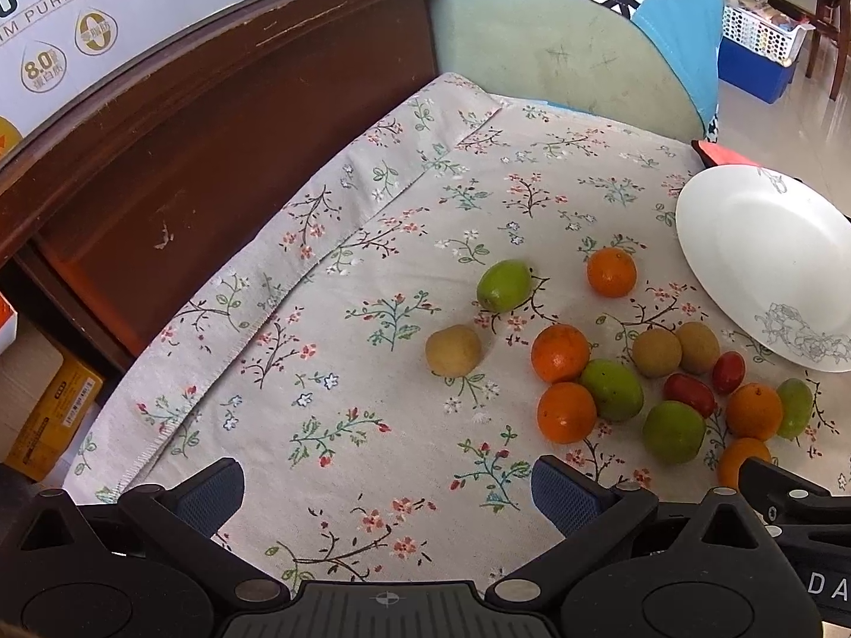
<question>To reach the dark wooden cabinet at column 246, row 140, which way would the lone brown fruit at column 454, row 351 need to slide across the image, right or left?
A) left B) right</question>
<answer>A</answer>
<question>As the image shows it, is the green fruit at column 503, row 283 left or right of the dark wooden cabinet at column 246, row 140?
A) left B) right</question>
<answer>B</answer>
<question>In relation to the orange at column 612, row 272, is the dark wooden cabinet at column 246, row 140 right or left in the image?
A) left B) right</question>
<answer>A</answer>
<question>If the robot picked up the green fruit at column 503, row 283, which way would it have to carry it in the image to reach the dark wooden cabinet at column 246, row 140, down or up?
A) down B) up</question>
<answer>B</answer>
